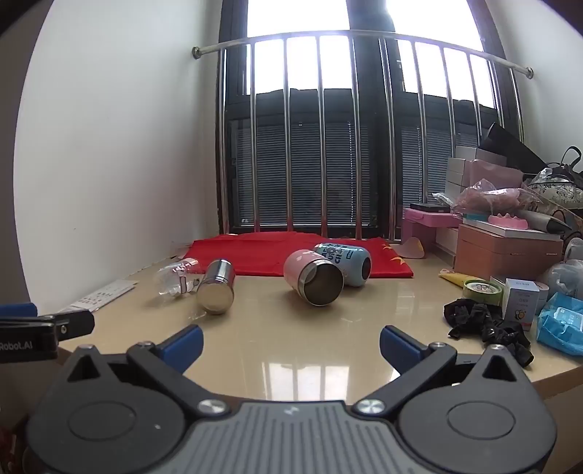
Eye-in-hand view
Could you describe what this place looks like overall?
A shiny beige tabletop stretches toward tall windows with dark blinds and a row of metal bars. A few cans lie or stand near a red cloth at the back, while boxes, bags and other odds and ends are piled along the right side. Dark gripper fingers show at the bottom of the view.
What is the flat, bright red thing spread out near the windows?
It looks like a red cloth.
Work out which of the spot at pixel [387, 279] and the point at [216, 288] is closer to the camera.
The point at [216, 288]
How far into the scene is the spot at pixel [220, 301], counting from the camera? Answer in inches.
17.1 inches
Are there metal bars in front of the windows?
Yes, there are.
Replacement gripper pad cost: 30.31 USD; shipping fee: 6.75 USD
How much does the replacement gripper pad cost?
30.31 USD
